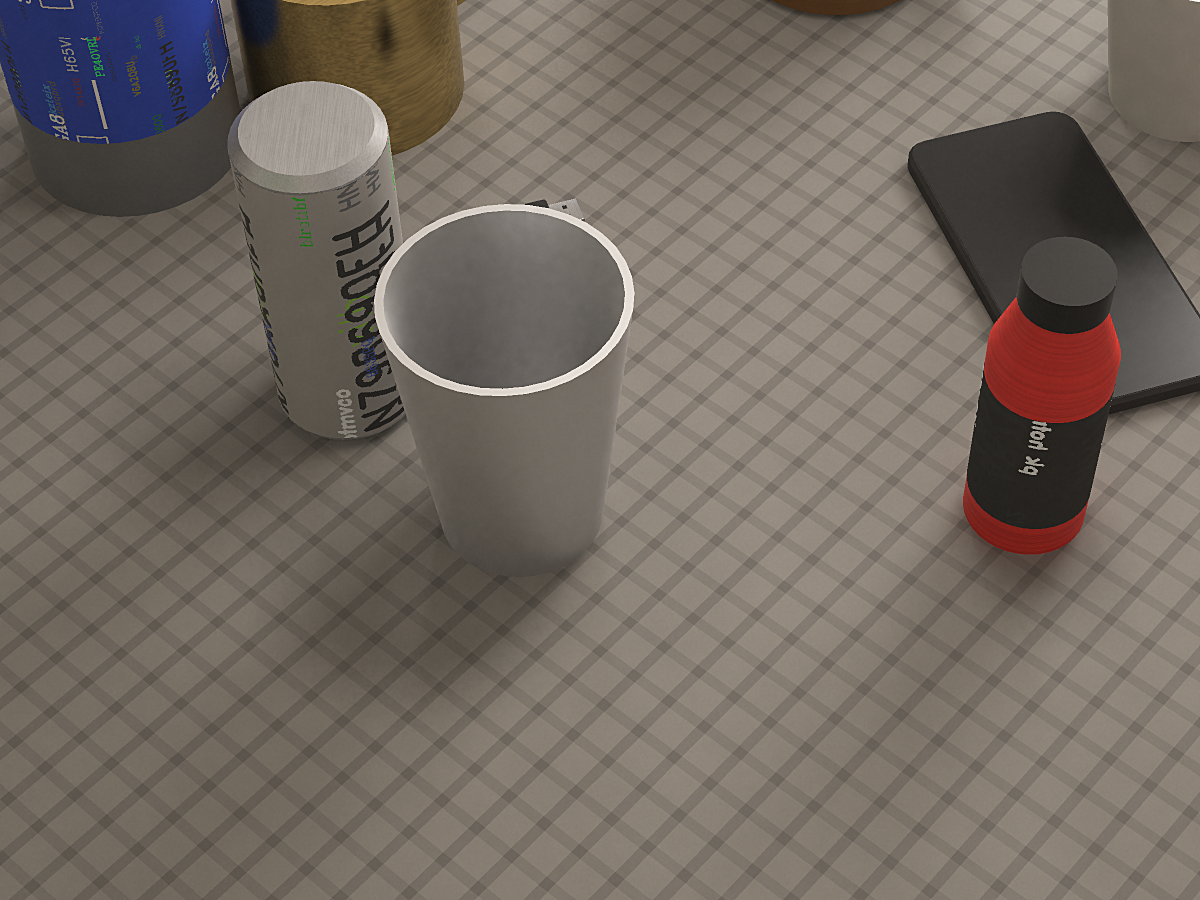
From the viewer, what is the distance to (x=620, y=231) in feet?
3.002

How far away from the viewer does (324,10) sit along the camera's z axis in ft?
2.891

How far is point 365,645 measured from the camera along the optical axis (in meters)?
0.794

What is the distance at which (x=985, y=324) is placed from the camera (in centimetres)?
87.9

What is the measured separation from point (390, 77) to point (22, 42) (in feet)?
0.465

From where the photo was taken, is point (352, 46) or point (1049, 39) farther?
point (1049, 39)

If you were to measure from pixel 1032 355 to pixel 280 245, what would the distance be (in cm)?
24.9

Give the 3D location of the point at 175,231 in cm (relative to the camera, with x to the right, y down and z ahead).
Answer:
(-16.9, -8.7, 92.1)

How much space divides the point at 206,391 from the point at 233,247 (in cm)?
7.5

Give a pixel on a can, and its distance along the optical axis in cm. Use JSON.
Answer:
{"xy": [320, 250], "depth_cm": 76.9}

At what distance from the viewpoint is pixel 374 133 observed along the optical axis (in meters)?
0.760

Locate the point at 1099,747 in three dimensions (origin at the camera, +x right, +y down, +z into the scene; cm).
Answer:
(16.4, 9.8, 76.1)

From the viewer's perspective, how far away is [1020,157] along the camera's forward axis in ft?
3.031

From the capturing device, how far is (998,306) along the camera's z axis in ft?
2.867

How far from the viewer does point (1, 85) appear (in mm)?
978

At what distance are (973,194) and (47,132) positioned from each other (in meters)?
0.362

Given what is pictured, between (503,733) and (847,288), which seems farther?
(847,288)

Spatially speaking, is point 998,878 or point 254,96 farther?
point 254,96

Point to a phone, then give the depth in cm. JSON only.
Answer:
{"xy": [1052, 196], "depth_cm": 91.0}
